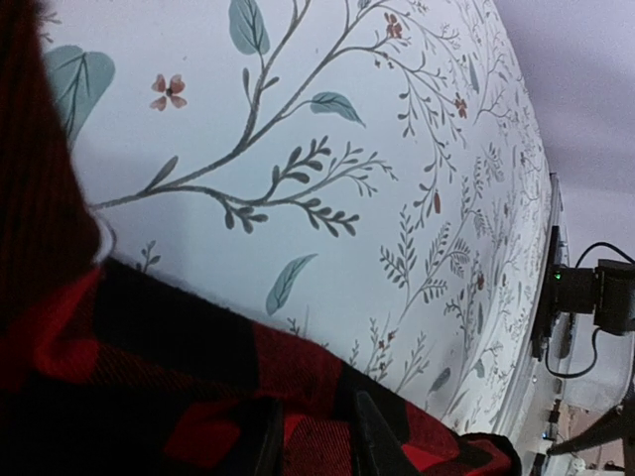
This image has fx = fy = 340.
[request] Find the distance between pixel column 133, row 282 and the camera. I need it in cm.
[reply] I'd say 6.5 centimeters.
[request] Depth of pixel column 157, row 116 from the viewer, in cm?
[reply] Pixel column 157, row 116 sits about 7.5 centimeters away.
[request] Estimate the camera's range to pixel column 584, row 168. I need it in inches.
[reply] The depth is 17.1 inches.
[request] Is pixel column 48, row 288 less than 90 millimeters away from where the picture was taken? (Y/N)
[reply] Y.
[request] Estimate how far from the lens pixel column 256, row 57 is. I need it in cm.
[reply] About 9.5 centimeters from the camera.
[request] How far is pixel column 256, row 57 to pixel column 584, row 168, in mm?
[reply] That's roughly 584 millimeters.
